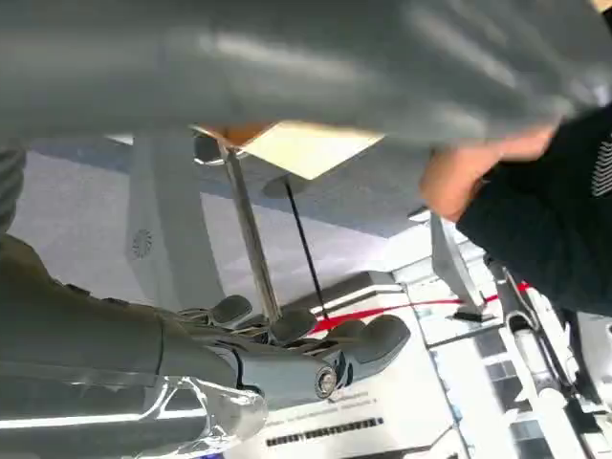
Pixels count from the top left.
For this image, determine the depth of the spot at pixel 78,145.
161.1 cm

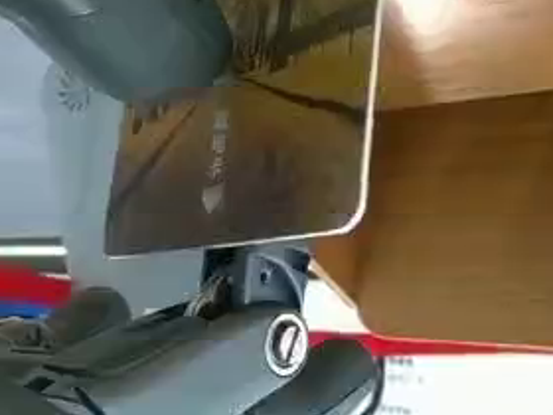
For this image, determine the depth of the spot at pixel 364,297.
23.5 cm

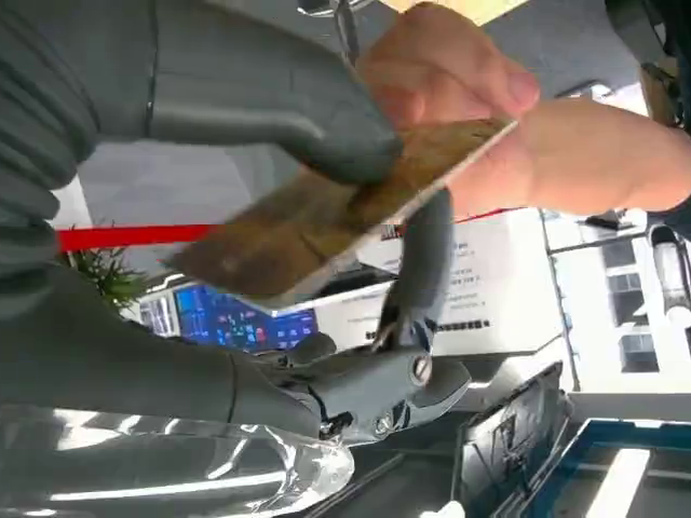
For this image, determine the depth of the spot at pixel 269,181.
121.0 cm

